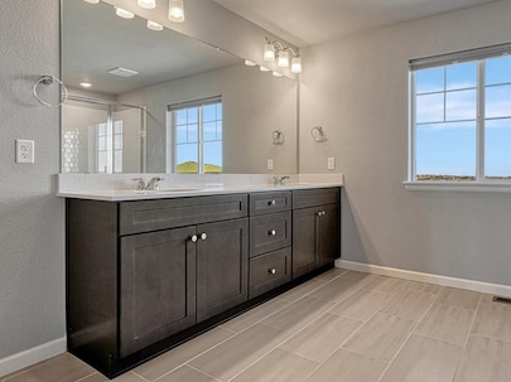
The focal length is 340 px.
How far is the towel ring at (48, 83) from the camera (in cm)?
183.8
